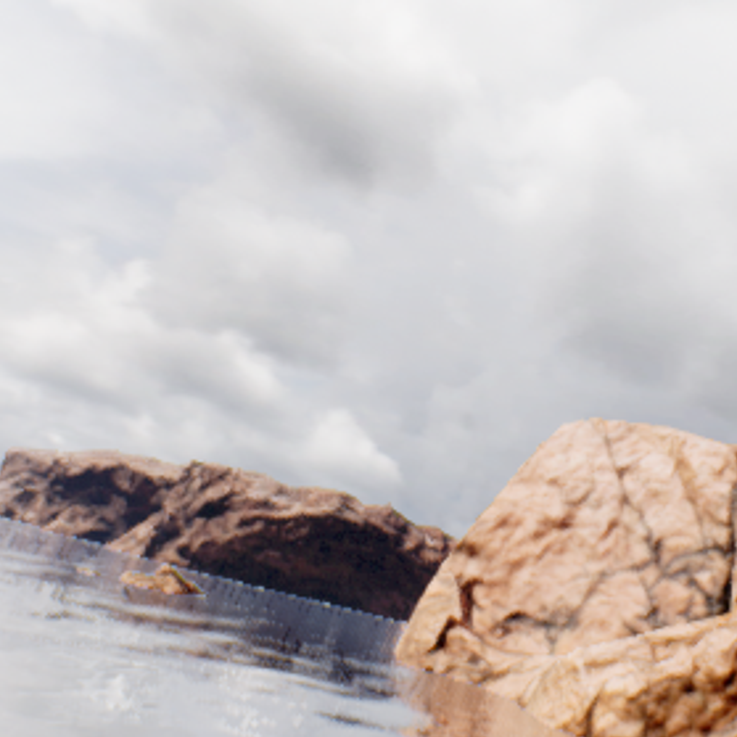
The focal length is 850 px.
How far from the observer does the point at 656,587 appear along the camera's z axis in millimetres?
81487

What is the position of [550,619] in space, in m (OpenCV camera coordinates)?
(18.09, 22.64, 83.76)

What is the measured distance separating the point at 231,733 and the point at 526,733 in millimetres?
24412

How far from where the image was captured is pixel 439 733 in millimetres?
48167

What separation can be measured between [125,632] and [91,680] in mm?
16757

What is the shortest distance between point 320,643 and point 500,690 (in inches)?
622

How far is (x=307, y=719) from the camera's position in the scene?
1716 inches

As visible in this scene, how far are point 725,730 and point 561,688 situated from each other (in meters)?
11.6

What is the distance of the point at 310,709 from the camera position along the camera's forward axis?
46425mm

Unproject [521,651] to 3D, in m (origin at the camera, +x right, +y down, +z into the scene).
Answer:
(15.02, 24.86, 82.52)

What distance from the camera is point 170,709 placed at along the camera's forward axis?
39.3 meters

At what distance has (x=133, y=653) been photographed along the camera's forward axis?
50.8 metres

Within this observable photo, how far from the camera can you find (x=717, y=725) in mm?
55017

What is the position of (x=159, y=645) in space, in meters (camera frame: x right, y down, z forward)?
(-11.47, 15.41, 56.02)

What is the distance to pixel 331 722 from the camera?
44.1 metres

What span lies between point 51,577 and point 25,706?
48548 mm

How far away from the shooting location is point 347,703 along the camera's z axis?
166ft
